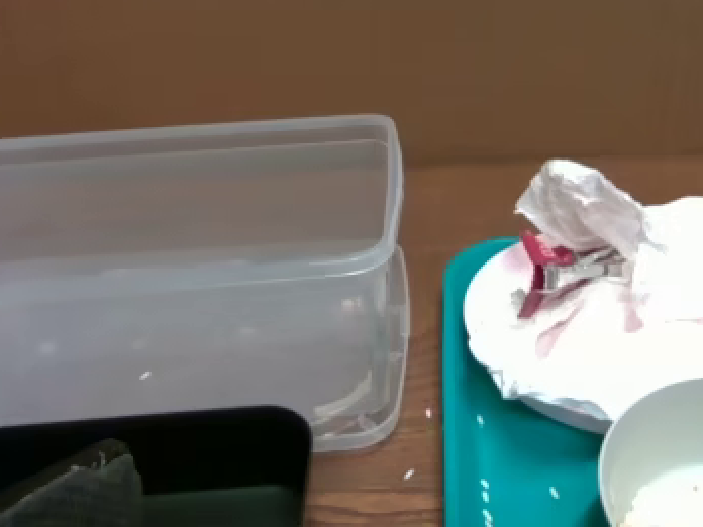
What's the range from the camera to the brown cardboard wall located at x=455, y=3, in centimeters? Roughly 54.4 cm.
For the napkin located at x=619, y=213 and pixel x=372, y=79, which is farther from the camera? Pixel x=372, y=79.
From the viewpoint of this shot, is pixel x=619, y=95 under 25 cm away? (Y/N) N.
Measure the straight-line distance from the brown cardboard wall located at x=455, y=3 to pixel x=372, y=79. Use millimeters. Roughly 100 mm.
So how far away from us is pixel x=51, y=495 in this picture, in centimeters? Roughly 8.3 cm.
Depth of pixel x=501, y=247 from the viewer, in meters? Roughly 0.445 m.
